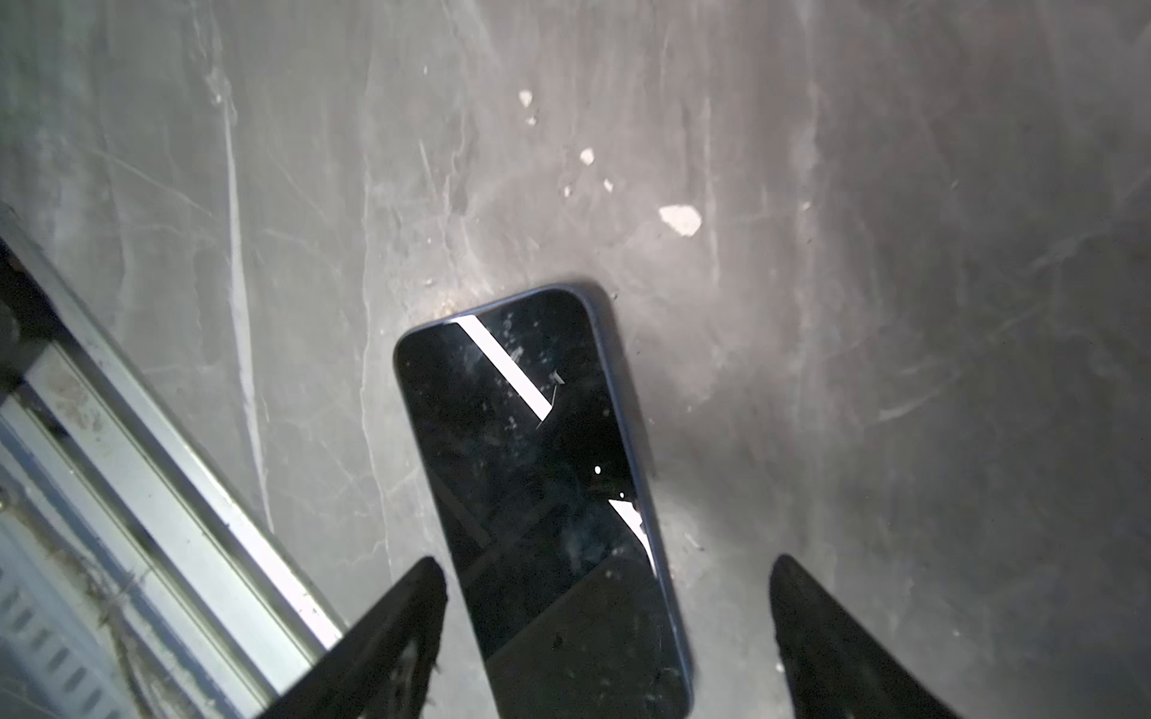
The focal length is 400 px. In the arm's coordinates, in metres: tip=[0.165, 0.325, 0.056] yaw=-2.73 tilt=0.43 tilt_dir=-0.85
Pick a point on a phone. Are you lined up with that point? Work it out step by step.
Phone: pixel (513, 398)
Going straight down, the gripper lands at: (613, 501)
Offset right in the image ~ -0.033 m
Offset up in the image ~ 0.033 m
Image right, in the arm's axes = (cos(yaw), sin(yaw)) = (cos(-2.73), sin(-2.73)) = (-0.916, -0.400)
Image up, in the arm's axes = (-sin(yaw), cos(yaw)) = (0.400, -0.916)
Move = offset right * image right + offset up * image up = -0.033 * (-0.916, -0.400) + 0.033 * (0.400, -0.916) = (0.043, -0.017) m
Goal = tip + move = (0.165, 0.325) + (0.043, -0.017) = (0.208, 0.308) m
Distance to move = sqrt(0.043**2 + (-0.017)**2) = 0.046 m
Lined up (within 0.02 m)? 0.046 >= 0.02, so no
